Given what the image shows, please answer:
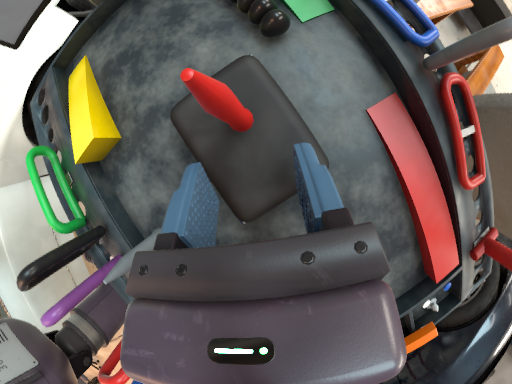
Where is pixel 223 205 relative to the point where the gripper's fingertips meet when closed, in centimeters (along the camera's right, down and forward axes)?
(-3.0, 2.4, 7.1)

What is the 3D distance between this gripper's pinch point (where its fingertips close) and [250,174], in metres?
0.023

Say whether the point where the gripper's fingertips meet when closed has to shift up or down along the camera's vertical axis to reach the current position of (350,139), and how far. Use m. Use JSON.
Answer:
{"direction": "up", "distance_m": 0.040}

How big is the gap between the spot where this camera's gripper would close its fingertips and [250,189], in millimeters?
26

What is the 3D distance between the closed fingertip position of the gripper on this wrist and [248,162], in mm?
24

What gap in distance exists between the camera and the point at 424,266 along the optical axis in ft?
0.645

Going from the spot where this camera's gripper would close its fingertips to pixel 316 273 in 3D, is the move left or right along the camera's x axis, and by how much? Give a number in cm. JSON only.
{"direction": "right", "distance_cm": 2.1}

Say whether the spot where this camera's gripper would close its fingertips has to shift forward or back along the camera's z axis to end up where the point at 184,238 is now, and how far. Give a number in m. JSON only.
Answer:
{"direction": "back", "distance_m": 0.044}

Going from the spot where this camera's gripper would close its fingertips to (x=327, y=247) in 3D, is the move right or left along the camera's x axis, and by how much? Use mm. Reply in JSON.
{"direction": "right", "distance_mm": 25}

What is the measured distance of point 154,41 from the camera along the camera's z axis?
17.0 centimetres

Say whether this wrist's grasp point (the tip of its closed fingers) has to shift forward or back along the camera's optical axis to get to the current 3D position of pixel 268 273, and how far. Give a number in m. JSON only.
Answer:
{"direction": "back", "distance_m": 0.071}

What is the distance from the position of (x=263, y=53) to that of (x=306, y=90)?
0.056 metres

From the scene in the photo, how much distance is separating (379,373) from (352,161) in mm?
180

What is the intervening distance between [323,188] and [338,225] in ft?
0.067

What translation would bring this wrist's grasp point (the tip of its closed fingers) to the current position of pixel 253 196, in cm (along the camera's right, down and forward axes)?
(0.1, 1.4, 2.6)

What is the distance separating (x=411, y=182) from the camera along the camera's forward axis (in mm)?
168

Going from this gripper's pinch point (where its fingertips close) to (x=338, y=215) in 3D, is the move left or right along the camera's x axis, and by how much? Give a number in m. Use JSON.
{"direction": "right", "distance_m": 0.034}

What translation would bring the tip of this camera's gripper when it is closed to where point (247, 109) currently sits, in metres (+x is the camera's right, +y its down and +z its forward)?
(-0.003, -0.048, 0.006)

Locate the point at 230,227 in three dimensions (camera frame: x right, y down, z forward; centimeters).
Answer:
(-2.6, 3.6, 20.7)

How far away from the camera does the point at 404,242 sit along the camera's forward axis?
19.5 cm
